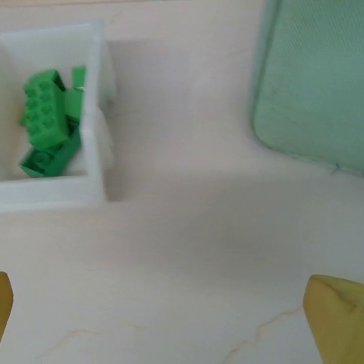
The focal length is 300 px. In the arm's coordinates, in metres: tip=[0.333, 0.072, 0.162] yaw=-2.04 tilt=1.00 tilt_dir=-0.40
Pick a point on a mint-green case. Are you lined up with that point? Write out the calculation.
Mint-green case: at (331, 83)
Spot straight below the gripper: (179, 326)
Offset right in the picture ~ 0.111 m
Offset up in the picture ~ 0.138 m
Picture right, in the arm's axes = (cos(yaw), sin(yaw)) = (cos(-2.04), sin(-2.04)) = (-0.452, -0.892)
Picture up, in the arm's axes = (-sin(yaw), cos(yaw)) = (0.892, -0.452)
Move = offset right * picture right + offset up * picture up = 0.111 * (-0.452, -0.892) + 0.138 * (0.892, -0.452) = (0.073, -0.161) m
New position = tip + move = (0.333, 0.072) + (0.073, -0.161) = (0.406, -0.089) m
Distance to move = sqrt(0.073**2 + (-0.161)**2) = 0.177 m
Lined up (within 0.02 m)? 0.177 >= 0.02, so no
